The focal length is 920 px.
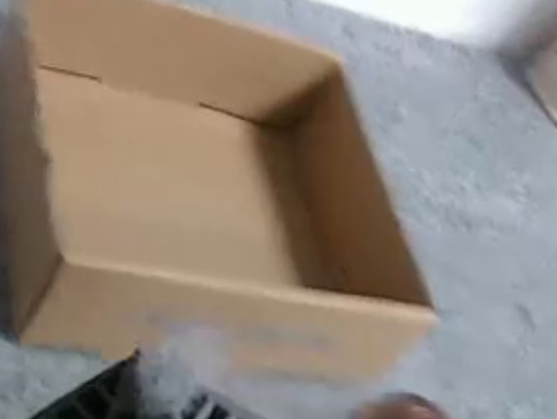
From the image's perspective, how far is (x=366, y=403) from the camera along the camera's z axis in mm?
381

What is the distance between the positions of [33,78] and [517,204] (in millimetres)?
328

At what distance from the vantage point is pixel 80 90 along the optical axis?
413mm

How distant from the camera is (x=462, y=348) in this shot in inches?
17.39

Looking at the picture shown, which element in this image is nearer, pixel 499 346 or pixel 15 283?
pixel 15 283

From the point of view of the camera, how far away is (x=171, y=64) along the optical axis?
16.71 inches

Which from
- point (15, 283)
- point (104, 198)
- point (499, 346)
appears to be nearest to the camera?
point (15, 283)

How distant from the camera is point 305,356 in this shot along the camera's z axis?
35.2cm

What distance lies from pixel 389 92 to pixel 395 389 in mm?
227

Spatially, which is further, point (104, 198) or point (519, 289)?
point (519, 289)

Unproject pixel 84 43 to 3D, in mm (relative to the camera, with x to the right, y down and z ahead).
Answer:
(-86, -74, 404)

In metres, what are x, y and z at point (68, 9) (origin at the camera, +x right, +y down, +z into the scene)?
(-0.090, -0.085, 0.388)

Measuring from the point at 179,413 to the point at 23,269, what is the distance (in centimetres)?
20.2

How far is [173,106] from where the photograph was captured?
442 mm

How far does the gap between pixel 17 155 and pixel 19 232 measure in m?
0.033

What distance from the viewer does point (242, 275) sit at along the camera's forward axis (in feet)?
1.280

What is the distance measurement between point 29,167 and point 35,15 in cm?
9.7

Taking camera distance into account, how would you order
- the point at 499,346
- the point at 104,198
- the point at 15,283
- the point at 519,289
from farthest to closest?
the point at 519,289
the point at 499,346
the point at 104,198
the point at 15,283

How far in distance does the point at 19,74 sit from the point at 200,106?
0.119 m

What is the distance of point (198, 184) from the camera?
414mm

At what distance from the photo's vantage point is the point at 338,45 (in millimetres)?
573

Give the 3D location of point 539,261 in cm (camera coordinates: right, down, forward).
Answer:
(14.6, 3.0, 53.0)
